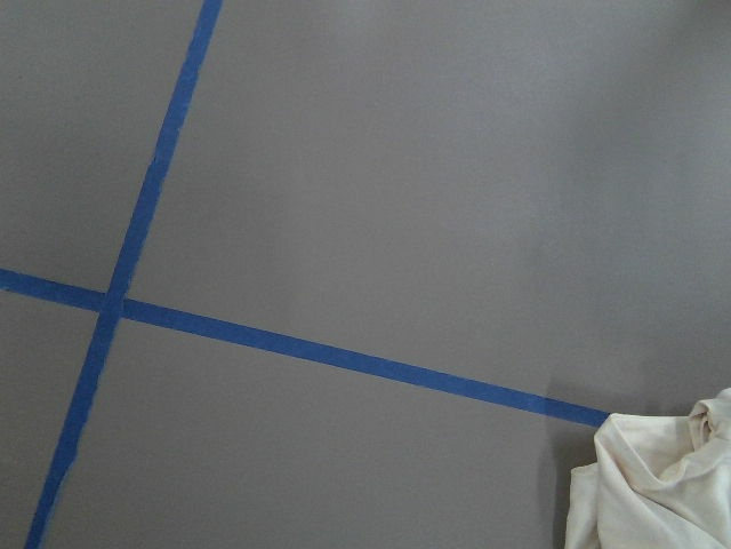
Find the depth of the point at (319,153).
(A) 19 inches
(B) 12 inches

B

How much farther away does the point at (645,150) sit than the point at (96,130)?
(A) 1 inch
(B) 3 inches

B

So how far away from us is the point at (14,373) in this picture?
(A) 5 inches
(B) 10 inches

B

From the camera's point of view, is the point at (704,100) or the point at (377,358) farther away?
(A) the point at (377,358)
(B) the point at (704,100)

B

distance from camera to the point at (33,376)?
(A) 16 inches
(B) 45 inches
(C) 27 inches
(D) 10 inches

D

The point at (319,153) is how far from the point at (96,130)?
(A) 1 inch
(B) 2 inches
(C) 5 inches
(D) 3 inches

C

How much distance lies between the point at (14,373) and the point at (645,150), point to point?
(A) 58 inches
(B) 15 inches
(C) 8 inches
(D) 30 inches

B

